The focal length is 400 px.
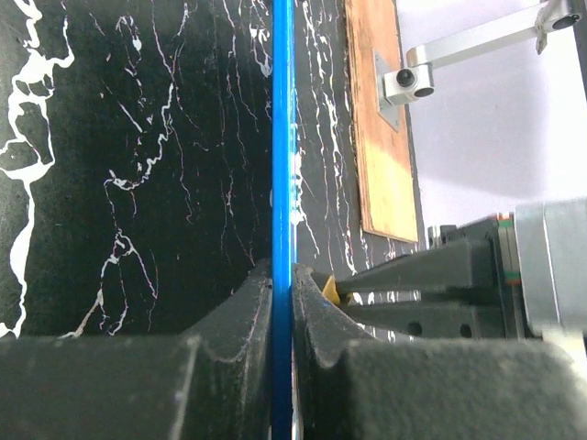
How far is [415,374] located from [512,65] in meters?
0.868

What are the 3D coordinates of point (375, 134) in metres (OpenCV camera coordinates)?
(0.110, -0.115, 0.536)

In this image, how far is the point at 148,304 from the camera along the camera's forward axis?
7.97 inches

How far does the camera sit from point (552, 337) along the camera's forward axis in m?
0.124

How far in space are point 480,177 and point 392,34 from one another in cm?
31.6

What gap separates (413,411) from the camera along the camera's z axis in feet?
0.098

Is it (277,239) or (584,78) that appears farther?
(584,78)

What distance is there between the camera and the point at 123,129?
202 mm

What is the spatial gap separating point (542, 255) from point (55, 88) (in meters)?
0.203

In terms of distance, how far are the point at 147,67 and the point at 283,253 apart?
0.162 m

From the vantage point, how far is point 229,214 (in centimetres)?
26.8

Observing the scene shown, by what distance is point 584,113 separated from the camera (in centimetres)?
68.6

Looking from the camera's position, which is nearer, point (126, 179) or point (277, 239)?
point (277, 239)

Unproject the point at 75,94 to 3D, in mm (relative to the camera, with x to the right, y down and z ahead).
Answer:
(-101, -58, 181)

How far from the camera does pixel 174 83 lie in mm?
239

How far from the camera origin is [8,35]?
6.26 inches

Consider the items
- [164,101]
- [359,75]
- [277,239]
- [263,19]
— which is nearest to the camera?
[277,239]

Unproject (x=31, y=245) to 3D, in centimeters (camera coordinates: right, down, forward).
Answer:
(-10.6, 1.0, 15.7)

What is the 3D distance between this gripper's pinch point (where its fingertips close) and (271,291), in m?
0.038

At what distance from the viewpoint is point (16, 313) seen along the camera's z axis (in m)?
0.149

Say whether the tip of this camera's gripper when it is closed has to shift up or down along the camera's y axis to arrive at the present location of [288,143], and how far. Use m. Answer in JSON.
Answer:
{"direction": "up", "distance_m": 0.043}

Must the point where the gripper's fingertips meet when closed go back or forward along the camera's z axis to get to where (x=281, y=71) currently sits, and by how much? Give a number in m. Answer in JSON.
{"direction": "back", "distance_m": 0.023}

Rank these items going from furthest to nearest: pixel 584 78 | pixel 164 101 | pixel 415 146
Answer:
pixel 415 146, pixel 584 78, pixel 164 101

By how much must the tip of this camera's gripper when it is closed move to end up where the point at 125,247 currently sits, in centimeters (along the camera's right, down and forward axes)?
(-7.9, -0.6, 4.6)

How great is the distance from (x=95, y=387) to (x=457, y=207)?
2.734 ft

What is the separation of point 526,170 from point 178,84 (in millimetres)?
699

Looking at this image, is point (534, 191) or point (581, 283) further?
point (534, 191)
